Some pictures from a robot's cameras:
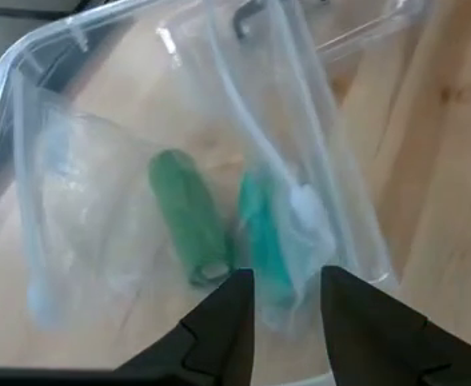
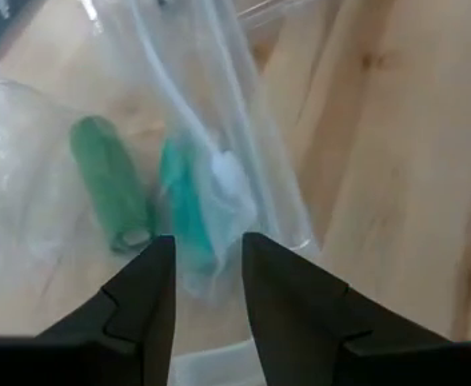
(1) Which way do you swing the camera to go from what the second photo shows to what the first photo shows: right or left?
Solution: Left
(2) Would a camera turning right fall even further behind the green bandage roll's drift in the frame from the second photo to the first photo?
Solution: No
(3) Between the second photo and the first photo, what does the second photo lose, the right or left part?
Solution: Left
